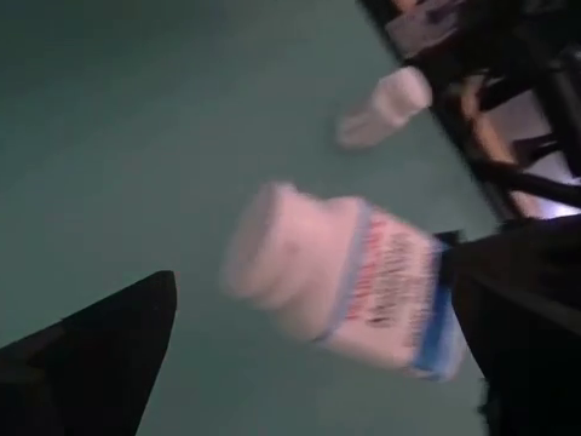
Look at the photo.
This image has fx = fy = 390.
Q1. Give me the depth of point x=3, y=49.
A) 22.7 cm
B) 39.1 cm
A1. A

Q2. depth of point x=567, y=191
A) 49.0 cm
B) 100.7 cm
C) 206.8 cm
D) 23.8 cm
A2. A

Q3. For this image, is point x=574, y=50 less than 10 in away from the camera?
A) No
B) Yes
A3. A

